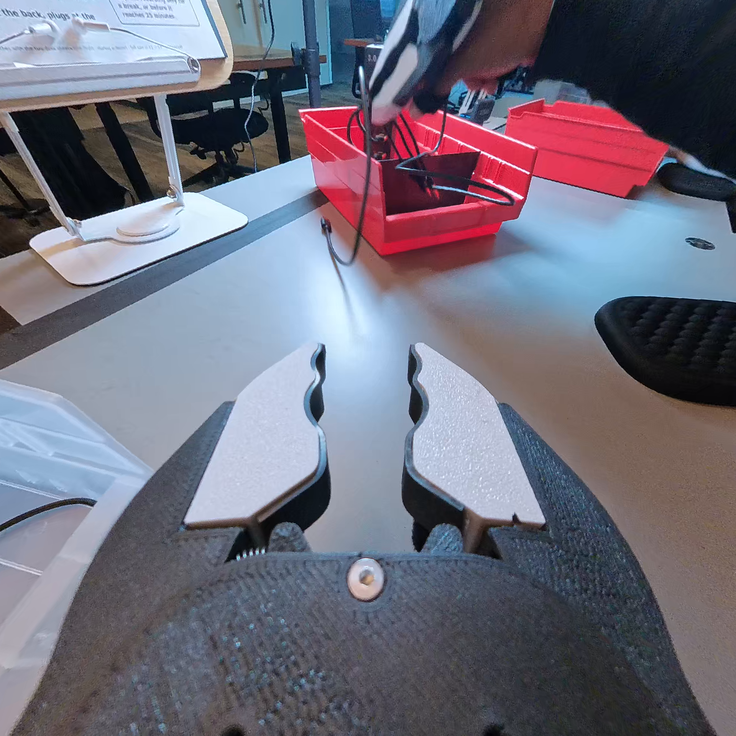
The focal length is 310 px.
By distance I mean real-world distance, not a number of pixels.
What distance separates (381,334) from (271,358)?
0.342ft

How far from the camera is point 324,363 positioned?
12.3 centimetres

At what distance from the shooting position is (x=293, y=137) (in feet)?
10.828

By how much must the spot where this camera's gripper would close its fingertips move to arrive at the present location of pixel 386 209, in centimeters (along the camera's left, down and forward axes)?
(-2.7, -22.0, 30.2)

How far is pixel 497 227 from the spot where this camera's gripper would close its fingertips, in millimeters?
389

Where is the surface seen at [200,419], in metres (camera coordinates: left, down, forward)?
(0.125, 0.038, 0.230)

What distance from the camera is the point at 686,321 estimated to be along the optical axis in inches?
11.48

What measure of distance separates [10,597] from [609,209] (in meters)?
0.785

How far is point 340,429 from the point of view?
0.750 ft

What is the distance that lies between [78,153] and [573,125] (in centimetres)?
202.3

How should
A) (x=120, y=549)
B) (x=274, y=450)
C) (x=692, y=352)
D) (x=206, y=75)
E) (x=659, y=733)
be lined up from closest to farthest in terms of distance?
(x=659, y=733) → (x=120, y=549) → (x=274, y=450) → (x=692, y=352) → (x=206, y=75)

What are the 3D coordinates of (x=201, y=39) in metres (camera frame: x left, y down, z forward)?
(0.182, -0.358, 0.336)

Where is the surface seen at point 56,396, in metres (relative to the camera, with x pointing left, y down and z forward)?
(0.120, 0.011, 0.119)

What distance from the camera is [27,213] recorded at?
186.1 cm

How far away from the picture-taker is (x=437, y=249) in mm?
410

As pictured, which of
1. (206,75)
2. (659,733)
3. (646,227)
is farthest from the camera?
(646,227)

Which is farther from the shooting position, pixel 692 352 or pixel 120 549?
pixel 692 352

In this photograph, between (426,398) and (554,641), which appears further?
(426,398)

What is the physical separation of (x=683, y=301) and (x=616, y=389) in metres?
0.145

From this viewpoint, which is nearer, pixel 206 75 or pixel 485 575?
pixel 485 575

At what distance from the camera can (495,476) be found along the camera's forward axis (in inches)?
2.81

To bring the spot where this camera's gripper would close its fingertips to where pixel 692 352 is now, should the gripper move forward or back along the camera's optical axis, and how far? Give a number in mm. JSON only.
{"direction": "forward", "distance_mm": 119}

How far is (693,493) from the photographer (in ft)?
0.671

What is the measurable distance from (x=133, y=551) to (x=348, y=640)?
0.043m

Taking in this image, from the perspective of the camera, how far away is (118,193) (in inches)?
66.71

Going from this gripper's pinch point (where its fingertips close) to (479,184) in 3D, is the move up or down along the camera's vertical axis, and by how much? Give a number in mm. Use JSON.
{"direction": "up", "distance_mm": 234}

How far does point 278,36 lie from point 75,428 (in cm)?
628.8
